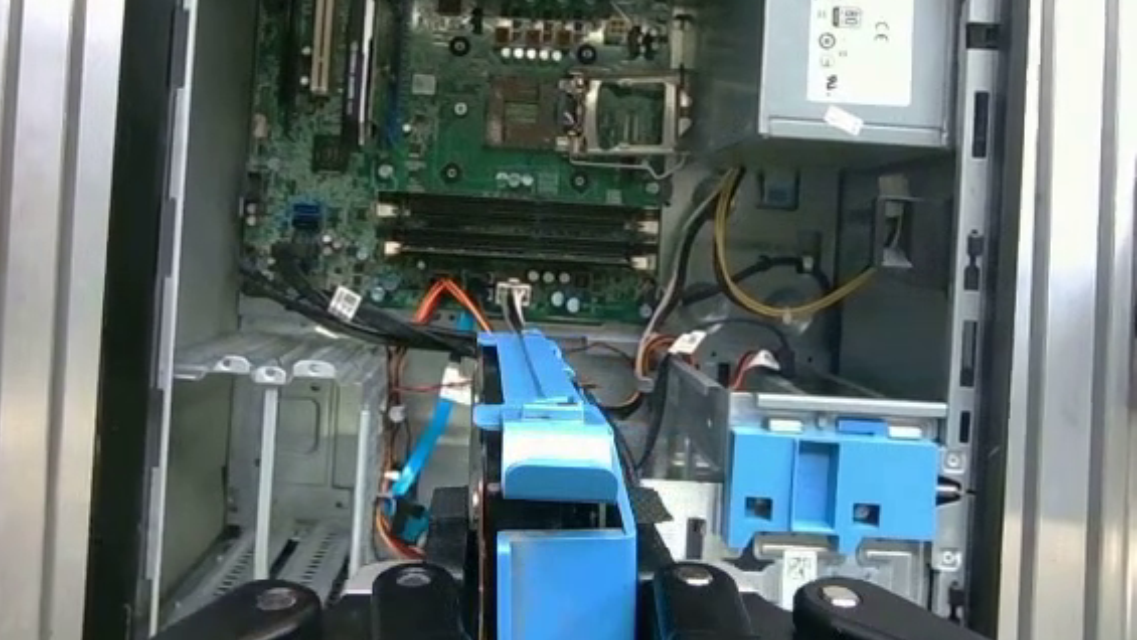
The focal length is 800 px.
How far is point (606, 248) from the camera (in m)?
0.457
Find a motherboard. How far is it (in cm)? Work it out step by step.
Pixel: (467, 109)
Opposite edges: (255, 88), (678, 125)
Size in pixels = sqrt((678 - 255)^2 + (125 - 88)^2) = 425 px
Physical size ≈ 24.4 cm
Depth = focal length * physical size / size in pixels = 800 * 24.4 / 425 = 45.9 cm
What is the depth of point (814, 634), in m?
0.107
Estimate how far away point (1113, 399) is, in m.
0.484
